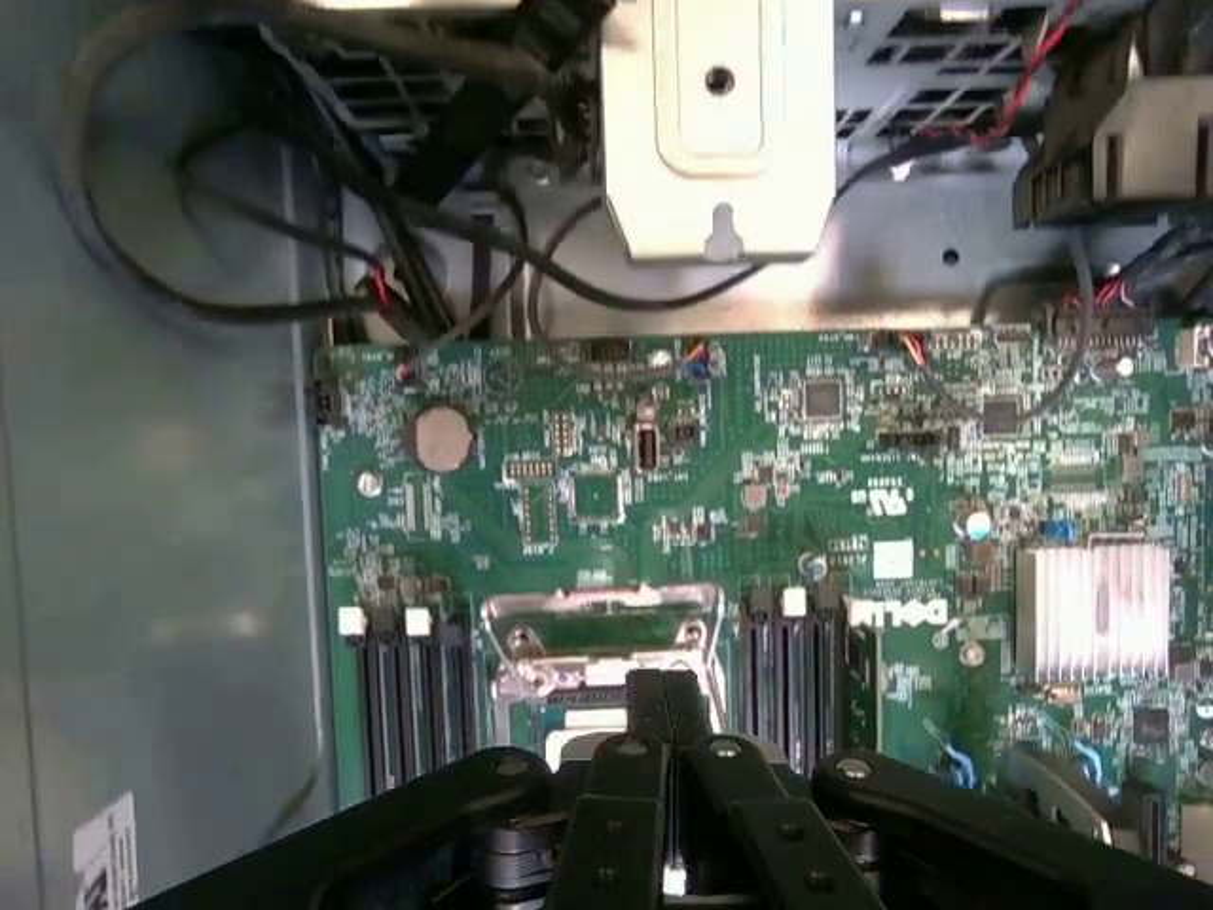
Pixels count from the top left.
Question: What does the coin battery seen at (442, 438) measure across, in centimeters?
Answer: about 2.0 cm

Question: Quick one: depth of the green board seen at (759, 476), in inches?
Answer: about 9.5 in

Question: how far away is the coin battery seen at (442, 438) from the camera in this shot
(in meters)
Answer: about 0.236 m

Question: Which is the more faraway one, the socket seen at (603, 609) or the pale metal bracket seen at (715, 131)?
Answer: the socket

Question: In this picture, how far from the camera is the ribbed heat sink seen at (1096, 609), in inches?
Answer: about 9.3 in

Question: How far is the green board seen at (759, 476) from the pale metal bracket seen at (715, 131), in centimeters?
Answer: about 11.8 cm

